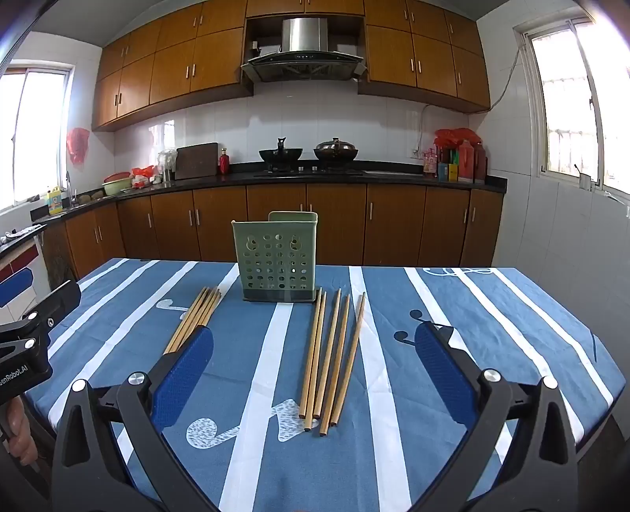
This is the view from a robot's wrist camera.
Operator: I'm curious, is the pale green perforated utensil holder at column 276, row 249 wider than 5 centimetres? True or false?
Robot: true
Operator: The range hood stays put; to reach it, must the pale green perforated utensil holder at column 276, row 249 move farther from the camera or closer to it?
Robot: farther
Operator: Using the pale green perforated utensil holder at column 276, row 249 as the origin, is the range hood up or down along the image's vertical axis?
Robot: up
